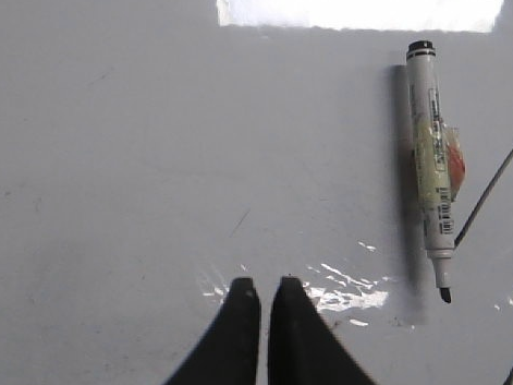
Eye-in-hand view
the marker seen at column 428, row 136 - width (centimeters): 1.6
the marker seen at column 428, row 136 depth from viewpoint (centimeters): 27.9
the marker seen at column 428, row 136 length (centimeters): 13.6
